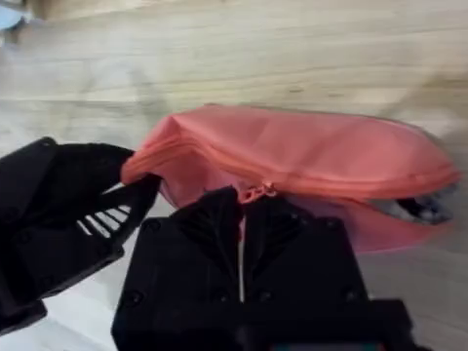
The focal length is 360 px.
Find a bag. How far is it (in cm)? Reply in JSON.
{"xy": [314, 155], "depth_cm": 20.2}
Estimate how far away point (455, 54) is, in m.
0.22
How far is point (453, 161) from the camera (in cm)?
22.2
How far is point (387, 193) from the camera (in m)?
0.19
